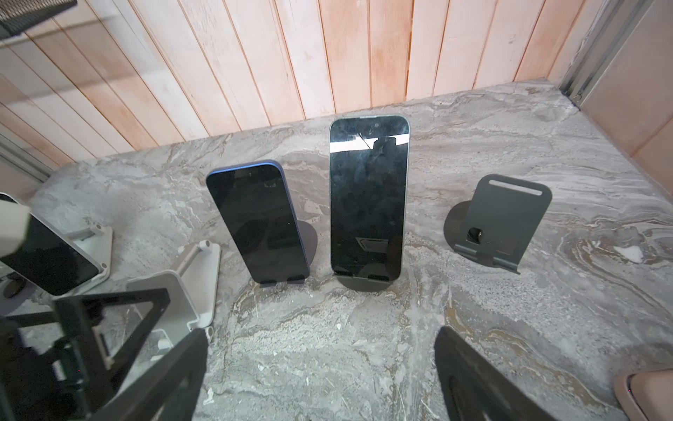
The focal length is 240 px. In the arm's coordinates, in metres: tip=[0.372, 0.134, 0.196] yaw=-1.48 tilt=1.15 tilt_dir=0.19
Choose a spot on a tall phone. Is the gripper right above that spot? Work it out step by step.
Tall phone: pixel (367, 197)
Spot straight below the gripper: (359, 378)
Gap right in the picture ≈ 0.032 m
Gap up in the picture ≈ 0.124 m
Picture right, in the arm's axes = (cos(yaw), sin(yaw)) = (cos(-1.48), sin(-1.48)) = (0.091, -0.996)
Picture up, in the arm's axes = (-sin(yaw), cos(yaw)) = (0.996, 0.091)
Move = gap right × picture right + gap up × picture up = 0.032 × (0.091, -0.996) + 0.124 × (0.996, 0.091) = (0.126, -0.021) m
Goal = tip + move = (0.372, 0.134) + (0.126, -0.021) = (0.498, 0.113) m
Length of the move = √(0.126² + (-0.021)²) = 0.128 m
Lined up (within 0.02 m)? 0.128 ≥ 0.02, so no
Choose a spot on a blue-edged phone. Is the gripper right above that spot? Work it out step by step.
Blue-edged phone: pixel (258, 222)
Spot straight below the gripper: (359, 378)
Gap right in the picture ≈ -0.078 m
Gap up in the picture ≈ 0.117 m
Picture right, in the arm's axes = (cos(yaw), sin(yaw)) = (cos(-1.48), sin(-1.48)) = (0.091, -0.996)
Picture up, in the arm's axes = (-sin(yaw), cos(yaw)) = (0.996, 0.091)
Move = gap right × picture right + gap up × picture up = -0.078 × (0.091, -0.996) + 0.117 × (0.996, 0.091) = (0.109, 0.088) m
Goal = tip + move = (0.372, 0.134) + (0.109, 0.088) = (0.481, 0.222) m
Length of the move = √(0.109² + 0.088²) = 0.140 m
Lined up (within 0.02 m)? 0.140 ≥ 0.02, so no
